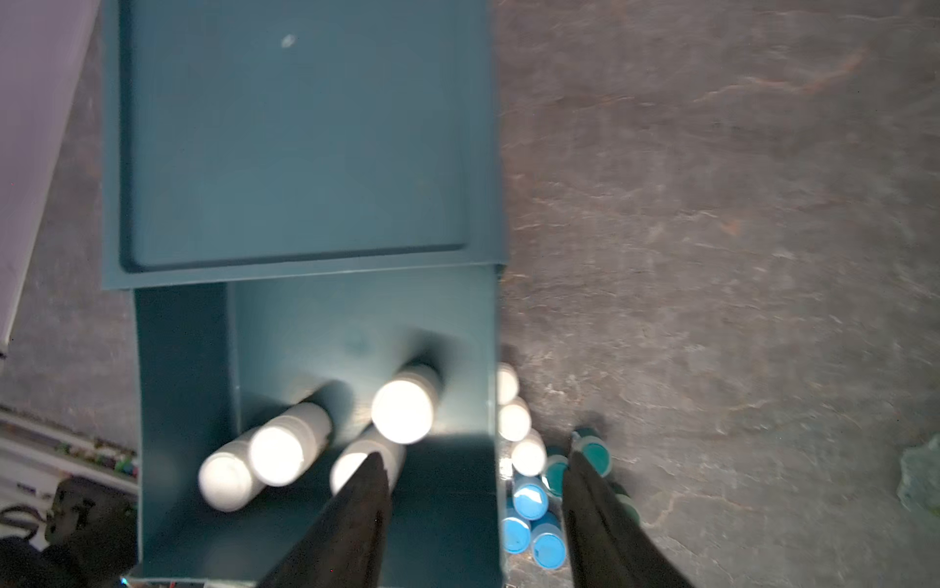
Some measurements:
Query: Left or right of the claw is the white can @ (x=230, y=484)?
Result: left
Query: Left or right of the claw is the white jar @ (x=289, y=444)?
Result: left
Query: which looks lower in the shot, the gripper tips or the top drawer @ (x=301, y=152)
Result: the gripper tips
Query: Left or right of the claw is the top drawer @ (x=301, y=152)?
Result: left
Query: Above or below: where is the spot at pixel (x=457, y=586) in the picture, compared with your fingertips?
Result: below
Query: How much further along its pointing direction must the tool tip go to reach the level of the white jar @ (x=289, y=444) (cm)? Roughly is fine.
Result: 7 centimeters
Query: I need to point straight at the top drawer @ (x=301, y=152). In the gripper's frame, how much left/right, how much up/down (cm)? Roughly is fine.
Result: left by 7 centimeters / up by 7 centimeters
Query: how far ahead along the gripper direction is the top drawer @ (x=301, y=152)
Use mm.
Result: 87 millimeters
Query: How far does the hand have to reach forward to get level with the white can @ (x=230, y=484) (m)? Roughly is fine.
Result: 0.06 meters
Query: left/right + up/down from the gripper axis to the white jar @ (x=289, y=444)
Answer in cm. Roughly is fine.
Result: left by 10 centimeters / down by 7 centimeters
